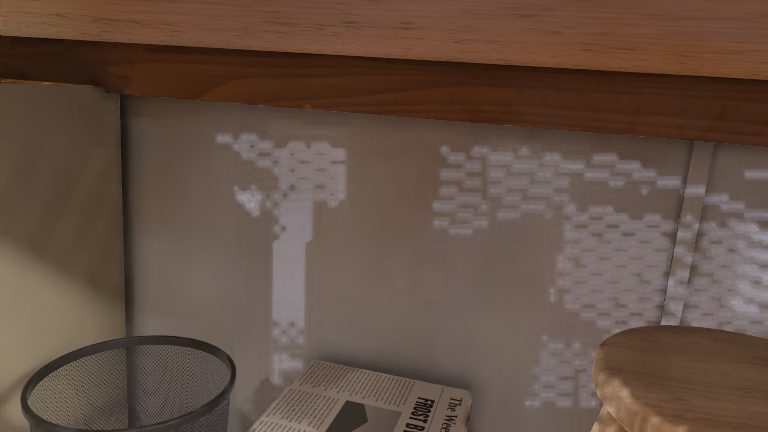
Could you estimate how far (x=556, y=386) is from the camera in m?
0.875

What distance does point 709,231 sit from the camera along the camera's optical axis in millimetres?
782

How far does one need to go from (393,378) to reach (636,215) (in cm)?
43.9

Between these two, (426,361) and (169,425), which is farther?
(426,361)

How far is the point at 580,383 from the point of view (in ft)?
2.839

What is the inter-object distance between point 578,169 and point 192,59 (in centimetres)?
59.8

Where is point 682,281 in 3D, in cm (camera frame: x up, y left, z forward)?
(-9.3, -42.2, 79.9)

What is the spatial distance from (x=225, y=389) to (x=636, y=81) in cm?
66.1

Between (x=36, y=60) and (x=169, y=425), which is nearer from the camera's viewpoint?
(x=169, y=425)

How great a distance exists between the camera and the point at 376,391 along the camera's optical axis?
850 mm

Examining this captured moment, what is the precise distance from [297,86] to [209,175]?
0.241 metres

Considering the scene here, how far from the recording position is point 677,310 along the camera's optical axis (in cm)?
80.8

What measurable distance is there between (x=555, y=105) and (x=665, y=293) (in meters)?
0.318

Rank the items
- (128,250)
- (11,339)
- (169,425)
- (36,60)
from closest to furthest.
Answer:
(169,425) < (11,339) < (36,60) < (128,250)

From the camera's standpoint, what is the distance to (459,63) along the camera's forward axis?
30.19 inches

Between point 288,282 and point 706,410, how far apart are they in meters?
0.653

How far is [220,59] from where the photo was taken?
849mm

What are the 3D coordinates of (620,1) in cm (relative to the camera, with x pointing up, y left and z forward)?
(10.2, -11.2, 26.8)

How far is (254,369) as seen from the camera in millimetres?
1002

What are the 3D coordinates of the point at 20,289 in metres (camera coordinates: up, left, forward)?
(-0.103, 0.510, 0.792)

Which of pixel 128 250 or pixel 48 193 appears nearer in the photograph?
pixel 48 193

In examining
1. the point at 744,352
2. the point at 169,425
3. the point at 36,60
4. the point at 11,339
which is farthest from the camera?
the point at 36,60

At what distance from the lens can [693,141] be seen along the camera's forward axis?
0.764 meters
